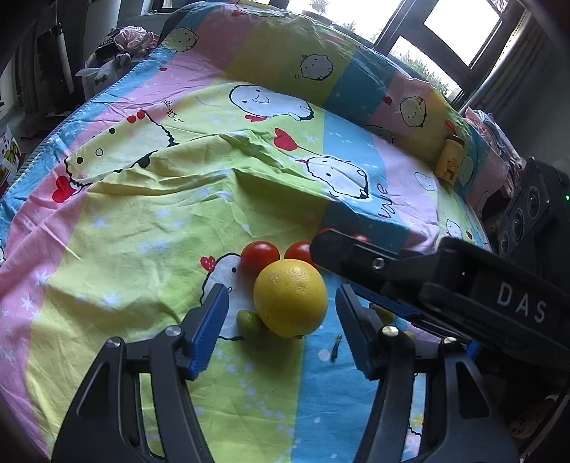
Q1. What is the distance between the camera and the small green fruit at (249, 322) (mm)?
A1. 142mm

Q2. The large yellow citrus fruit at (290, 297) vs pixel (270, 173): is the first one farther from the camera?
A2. no

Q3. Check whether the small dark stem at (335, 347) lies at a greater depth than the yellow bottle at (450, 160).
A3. no

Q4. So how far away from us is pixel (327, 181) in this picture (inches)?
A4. 9.6in

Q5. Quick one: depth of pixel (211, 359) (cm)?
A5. 12.6cm

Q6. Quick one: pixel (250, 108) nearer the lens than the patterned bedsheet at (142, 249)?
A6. no

